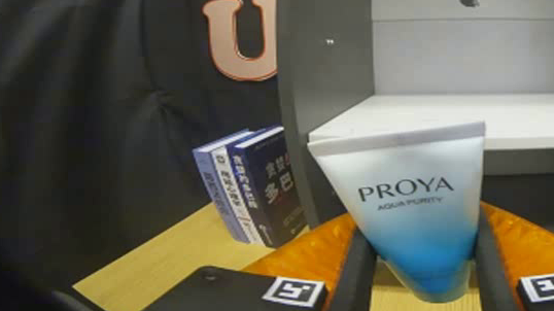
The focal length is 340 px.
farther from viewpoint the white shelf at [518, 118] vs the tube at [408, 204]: the white shelf
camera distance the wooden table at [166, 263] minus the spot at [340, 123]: 0.261 m
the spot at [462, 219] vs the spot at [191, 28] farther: the spot at [191, 28]
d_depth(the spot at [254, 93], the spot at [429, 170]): 0.946 m
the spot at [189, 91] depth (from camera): 1.140 m
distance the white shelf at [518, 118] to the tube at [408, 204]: 0.352 m
